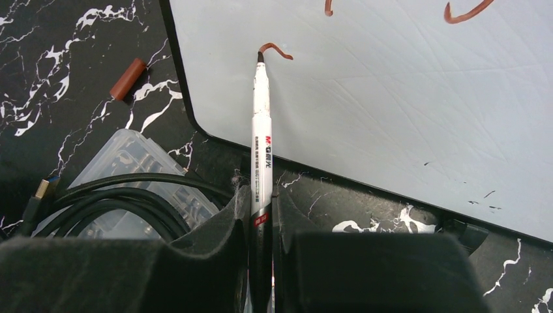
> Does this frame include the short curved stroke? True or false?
True.
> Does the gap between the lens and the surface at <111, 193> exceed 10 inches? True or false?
False.
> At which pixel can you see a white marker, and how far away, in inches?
<261, 130>, 5 inches
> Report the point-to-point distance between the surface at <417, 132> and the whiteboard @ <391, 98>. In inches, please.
1 inch.
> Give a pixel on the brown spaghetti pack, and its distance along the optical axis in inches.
No brown spaghetti pack in view, so I can't say.
